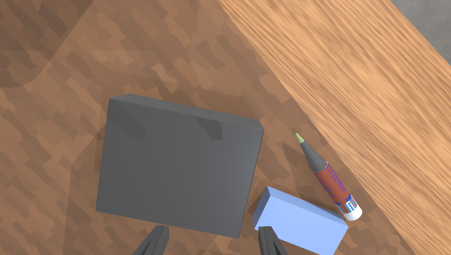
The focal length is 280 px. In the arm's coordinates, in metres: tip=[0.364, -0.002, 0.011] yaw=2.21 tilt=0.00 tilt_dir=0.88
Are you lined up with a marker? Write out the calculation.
Marker: pixel (331, 182)
Where the gripper would land: (219, 177)
Gap right in the image ~ 0.098 m
Gap up in the image ~ -0.016 m
Image right, in the arm's axes = (cos(yaw), sin(yaw)) = (cos(2.21), sin(2.21)) = (-0.597, 0.803)
Image up, in the arm's axes = (-sin(yaw), cos(yaw)) = (-0.803, -0.597)
Move = gap right * image right + gap up * image up = 0.098 * (-0.597, 0.803) + (-0.016) * (-0.803, -0.597) = (-0.046, 0.088) m
Goal = tip + move = (0.364, -0.002) + (-0.046, 0.088) = (0.318, 0.086) m
Length of the move = sqrt((-0.046)**2 + 0.088**2) = 0.099 m
Lined up (within 0.02 m)? 0.099 >= 0.02, so no
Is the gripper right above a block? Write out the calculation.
Block: pixel (300, 222)
Where the gripper would land: (219, 177)
Gap right in the image ~ 0.072 m
Gap up in the image ~ -0.051 m
Image right, in the arm's axes = (cos(yaw), sin(yaw)) = (cos(2.21), sin(2.21)) = (-0.597, 0.803)
Image up, in the arm's axes = (-sin(yaw), cos(yaw)) = (-0.803, -0.597)
Move = gap right * image right + gap up * image up = 0.072 * (-0.597, 0.803) + (-0.051) * (-0.803, -0.597) = (-0.002, 0.088) m
Goal = tip + move = (0.364, -0.002) + (-0.002, 0.088) = (0.362, 0.086) m
Length of the move = sqrt((-0.002)**2 + 0.088**2) = 0.088 m
Lined up (within 0.02 m)? 0.088 >= 0.02, so no
